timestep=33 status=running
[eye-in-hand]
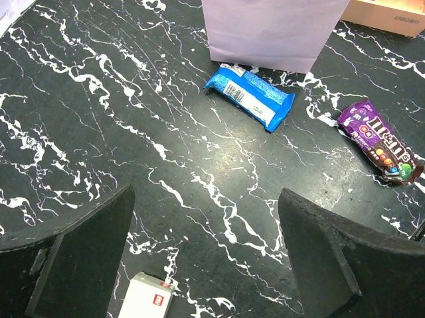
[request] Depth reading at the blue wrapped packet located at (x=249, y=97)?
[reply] approximately 36.6 cm
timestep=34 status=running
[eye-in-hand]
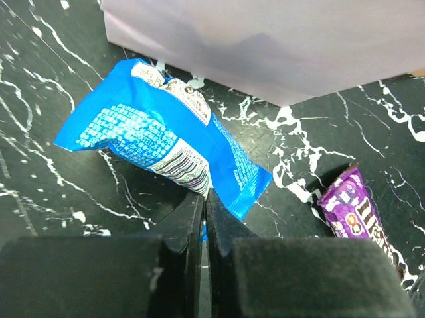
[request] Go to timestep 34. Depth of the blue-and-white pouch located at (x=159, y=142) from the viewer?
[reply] approximately 10.0 cm
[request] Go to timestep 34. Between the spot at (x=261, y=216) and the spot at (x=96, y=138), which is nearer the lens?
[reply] the spot at (x=96, y=138)
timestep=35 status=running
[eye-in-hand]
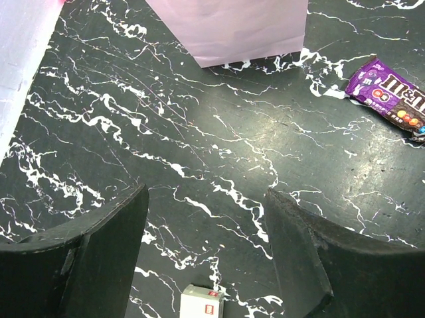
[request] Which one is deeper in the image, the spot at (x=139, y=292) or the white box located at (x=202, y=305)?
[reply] the spot at (x=139, y=292)
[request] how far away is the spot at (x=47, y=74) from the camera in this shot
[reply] approximately 49.7 cm
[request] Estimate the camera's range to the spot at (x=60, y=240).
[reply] approximately 7.2 cm
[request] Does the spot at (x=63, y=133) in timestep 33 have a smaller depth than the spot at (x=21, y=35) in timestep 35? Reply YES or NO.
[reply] YES
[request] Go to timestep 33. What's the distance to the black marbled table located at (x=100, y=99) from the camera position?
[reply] approximately 41.4 cm
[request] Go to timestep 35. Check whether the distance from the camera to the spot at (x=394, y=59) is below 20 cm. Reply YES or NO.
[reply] NO
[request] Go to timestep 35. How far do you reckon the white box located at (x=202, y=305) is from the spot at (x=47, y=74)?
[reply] approximately 49.5 cm
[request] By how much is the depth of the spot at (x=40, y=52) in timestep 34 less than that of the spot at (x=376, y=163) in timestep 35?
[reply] 15.8 cm
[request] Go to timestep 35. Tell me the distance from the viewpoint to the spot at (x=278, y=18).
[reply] approximately 27.7 cm
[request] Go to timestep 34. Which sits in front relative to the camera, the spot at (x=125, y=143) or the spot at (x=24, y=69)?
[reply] the spot at (x=125, y=143)
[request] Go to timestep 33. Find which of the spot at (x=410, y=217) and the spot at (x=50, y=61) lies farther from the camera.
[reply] the spot at (x=50, y=61)
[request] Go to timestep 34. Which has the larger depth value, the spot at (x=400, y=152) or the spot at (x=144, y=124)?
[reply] the spot at (x=400, y=152)
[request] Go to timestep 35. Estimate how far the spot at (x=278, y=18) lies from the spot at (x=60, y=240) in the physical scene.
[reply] approximately 29.4 cm
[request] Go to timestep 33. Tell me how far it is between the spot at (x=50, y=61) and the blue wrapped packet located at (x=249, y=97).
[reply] approximately 33.9 cm
